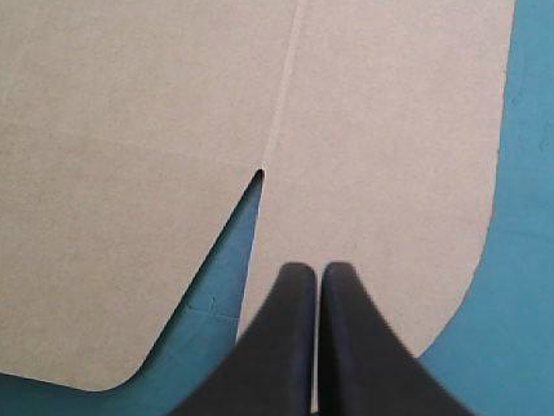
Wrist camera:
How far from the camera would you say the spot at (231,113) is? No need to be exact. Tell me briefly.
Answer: Approximately 29 centimeters.
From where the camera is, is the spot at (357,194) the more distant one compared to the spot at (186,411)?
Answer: Yes
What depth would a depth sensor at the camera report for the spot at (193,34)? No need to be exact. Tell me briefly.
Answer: Around 29 centimeters.
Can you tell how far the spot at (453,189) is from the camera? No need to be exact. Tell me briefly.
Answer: 28 centimeters from the camera.
